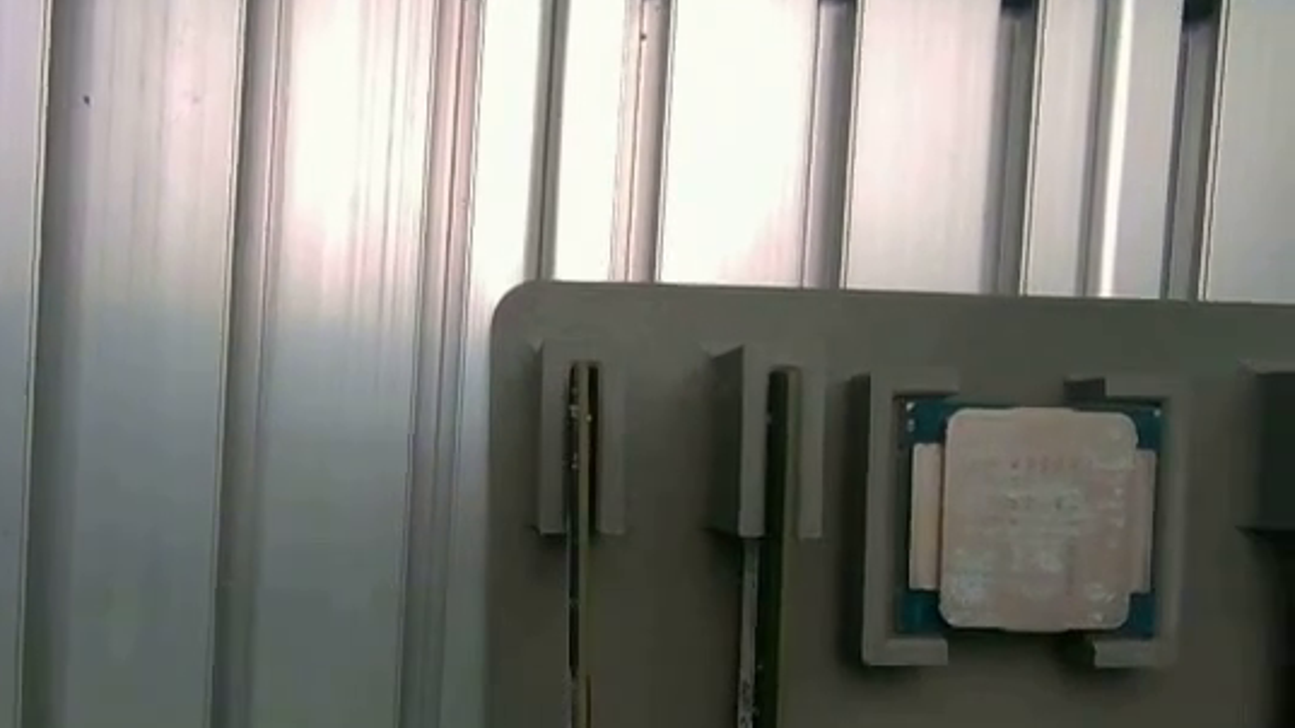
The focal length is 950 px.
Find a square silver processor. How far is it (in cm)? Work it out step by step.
Pixel: (1040, 483)
Opposite edges: (1040, 631), (1046, 409)
Apparent span = sqrt((1046 - 1040)^2 + (631 - 409)^2) = 222 px
Real span: about 4.3 cm
Depth = focal length * real span / apparent span = 950 * 4.3 / 222 = 18.4 cm
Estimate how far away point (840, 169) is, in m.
0.202
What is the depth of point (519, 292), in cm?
19.3
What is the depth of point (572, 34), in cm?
19.9
